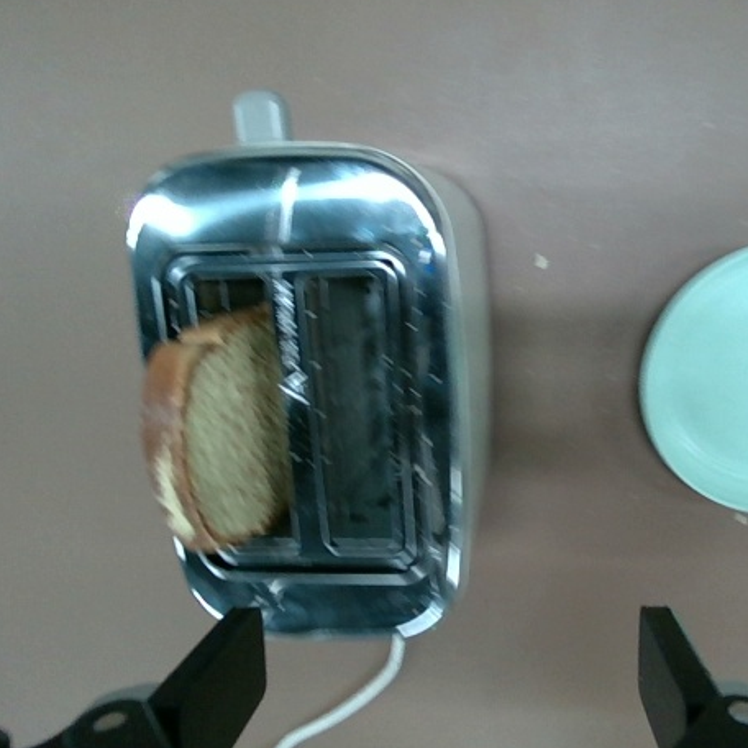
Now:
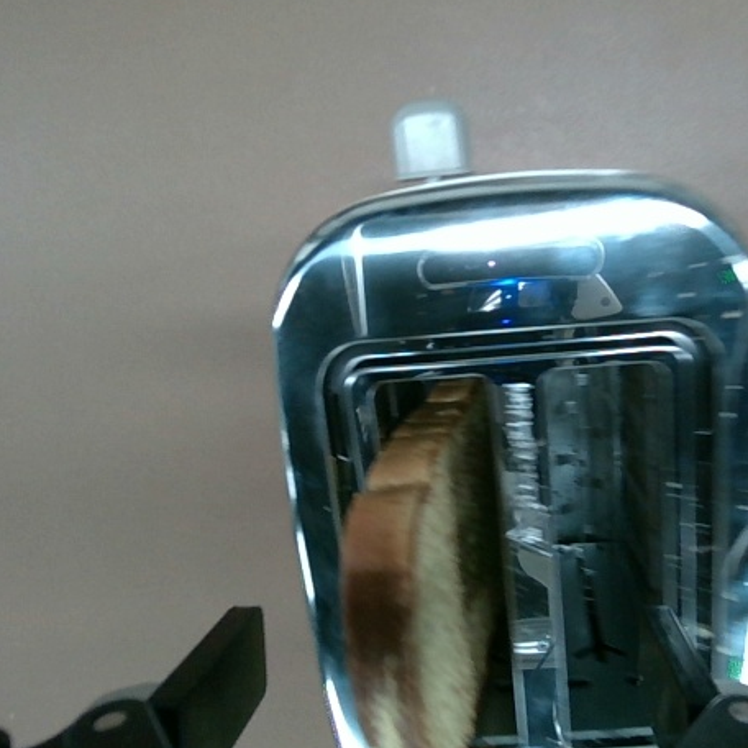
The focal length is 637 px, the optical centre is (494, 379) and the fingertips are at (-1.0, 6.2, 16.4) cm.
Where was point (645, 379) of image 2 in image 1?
[370, 287]
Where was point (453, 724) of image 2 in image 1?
[235, 510]
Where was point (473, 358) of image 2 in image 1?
[256, 264]
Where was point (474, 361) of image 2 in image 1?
[257, 267]
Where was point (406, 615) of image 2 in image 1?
[180, 412]
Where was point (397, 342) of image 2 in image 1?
[206, 251]
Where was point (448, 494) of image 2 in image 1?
[244, 358]
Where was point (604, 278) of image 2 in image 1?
[334, 214]
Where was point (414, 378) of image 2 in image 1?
[219, 276]
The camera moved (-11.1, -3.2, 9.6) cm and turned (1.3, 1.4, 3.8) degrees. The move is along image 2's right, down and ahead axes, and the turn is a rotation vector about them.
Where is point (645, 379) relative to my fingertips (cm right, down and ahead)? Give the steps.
In image 1: (370, 287)
Lens distortion: small
With the camera's turn undone = (370, 287) rotated by (-1.3, -1.4, -3.8) degrees = (349, 310)
Shift in x = 349 - 645 = -296 px
Pixels from centre = 349 - 494 = -145 px
Depth = (focal length * move right - pixels from centre * move ahead) / shift = (637 * (-11.1) - (-145) * 9.6) / (-296) = (-7070.7 - (-1392)) / (-296) = -5678.7 / (-296) = 19.2 cm
Right of the camera = (x - centre x) * depth / focal length = (645 - 494) * 19.2 / 637 = 4.6 cm
Down from the camera = (y - centre y) * depth / focal length = (379 - 379) * 19.2 / 637 = 0.0 cm
From the fingertips = (right, down, depth) - fingertips = (4.6, 0.0, 19.2) - (-1.0, 6.2, 16.4) = (5.6, -6.2, 2.8) cm
Between the fingers? no
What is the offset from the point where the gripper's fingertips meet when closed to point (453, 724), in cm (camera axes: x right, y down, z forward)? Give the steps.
In image 1: (235, 510)
Lens distortion: small
With the camera's turn undone = (235, 510) rotated by (-1.3, -1.4, -3.8) degrees = (225, 544)
Shift in x = 225 - 453 = -228 px
Pixels from centre = 225 - 494 = -269 px
Depth = (focal length * move right - pixels from centre * move ahead) / shift = (637 * (-11.1) - (-269) * 9.6) / (-228) = (-7070.7 - (-2582.4)) / (-228) = -4488.3 / (-228) = 19.7 cm
Right of the camera = (x - centre x) * depth / focal length = (453 - 494) * 19.7 / 637 = -1.3 cm
Down from the camera = (y - centre y) * depth / focal length = (724 - 379) * 19.7 / 637 = 10.7 cm
From the fingertips = (right, down, depth) - fingertips = (-1.3, 10.7, 19.7) - (-1.0, 6.2, 16.4) = (-0.3, 4.5, 3.3) cm
Between the fingers? no
